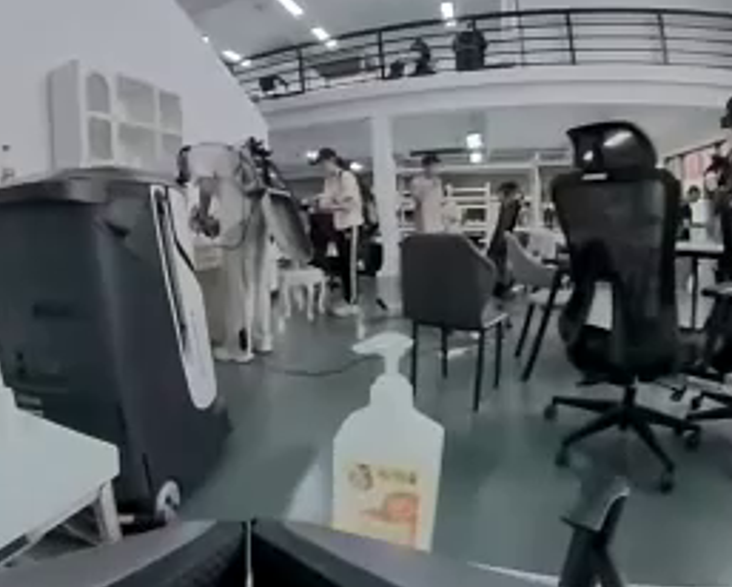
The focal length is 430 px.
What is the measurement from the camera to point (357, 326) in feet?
11.85

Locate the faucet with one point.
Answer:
(596, 537)

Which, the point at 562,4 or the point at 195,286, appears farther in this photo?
the point at 562,4

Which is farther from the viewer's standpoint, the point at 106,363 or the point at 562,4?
the point at 562,4

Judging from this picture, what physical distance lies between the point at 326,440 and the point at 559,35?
5913 millimetres

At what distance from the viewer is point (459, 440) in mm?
1786

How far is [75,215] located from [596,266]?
5.455ft

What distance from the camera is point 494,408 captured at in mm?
2075

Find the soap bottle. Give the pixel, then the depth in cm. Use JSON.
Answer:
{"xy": [385, 457], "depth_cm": 38.0}

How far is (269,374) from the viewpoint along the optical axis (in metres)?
2.45

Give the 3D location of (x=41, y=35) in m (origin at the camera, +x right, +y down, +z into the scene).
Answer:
(-1.774, -1.547, 1.794)

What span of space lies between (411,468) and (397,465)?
0.042ft

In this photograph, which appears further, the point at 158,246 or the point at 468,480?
the point at 468,480

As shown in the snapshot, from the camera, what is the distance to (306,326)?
3578 mm

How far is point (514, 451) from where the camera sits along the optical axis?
1.68 metres

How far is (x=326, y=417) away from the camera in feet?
6.40

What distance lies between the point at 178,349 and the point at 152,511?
0.50 meters

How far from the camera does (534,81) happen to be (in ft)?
17.07

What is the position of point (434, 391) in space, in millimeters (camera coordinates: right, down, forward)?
(368, 512, 2280)
